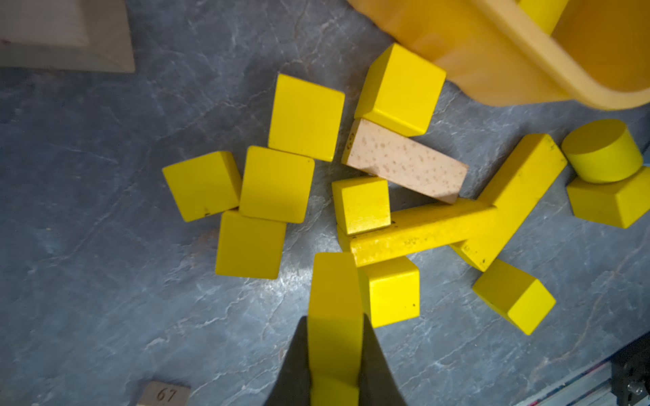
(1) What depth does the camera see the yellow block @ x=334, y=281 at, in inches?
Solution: ~3.1 inches
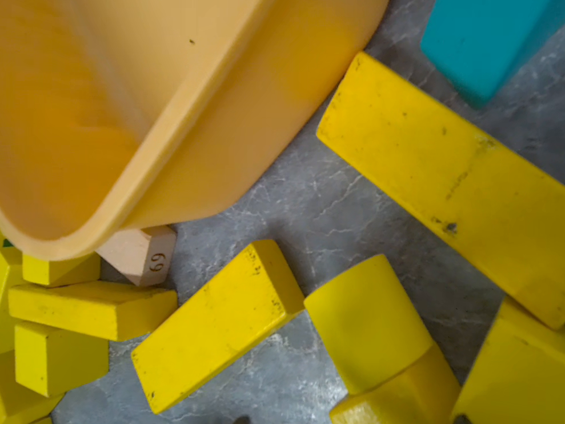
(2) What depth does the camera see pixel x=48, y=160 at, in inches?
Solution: ~6.4 inches
